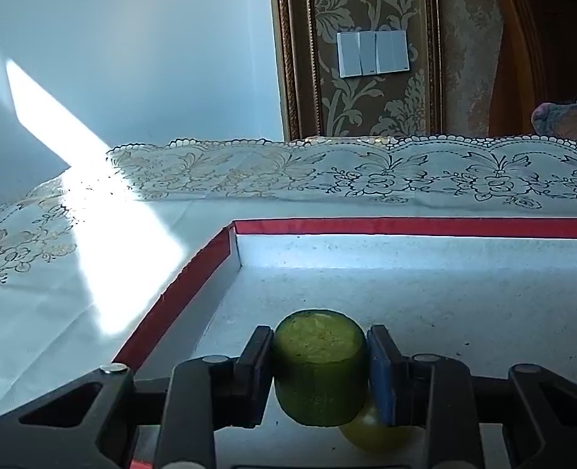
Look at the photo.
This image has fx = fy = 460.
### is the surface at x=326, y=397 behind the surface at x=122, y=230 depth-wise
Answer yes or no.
No.

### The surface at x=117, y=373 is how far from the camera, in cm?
9.6

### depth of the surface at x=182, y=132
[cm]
83.2

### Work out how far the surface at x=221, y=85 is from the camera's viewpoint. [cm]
81.9

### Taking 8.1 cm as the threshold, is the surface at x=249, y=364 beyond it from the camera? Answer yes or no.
Yes.

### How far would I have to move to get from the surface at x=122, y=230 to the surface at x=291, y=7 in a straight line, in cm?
55.4

